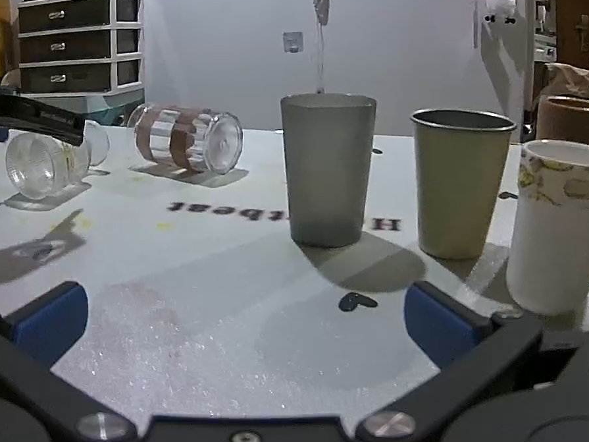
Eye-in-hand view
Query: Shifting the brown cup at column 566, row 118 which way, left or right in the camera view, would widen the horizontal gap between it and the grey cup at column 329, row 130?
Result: Right
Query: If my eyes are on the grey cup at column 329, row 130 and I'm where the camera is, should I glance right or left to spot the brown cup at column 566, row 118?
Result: Right
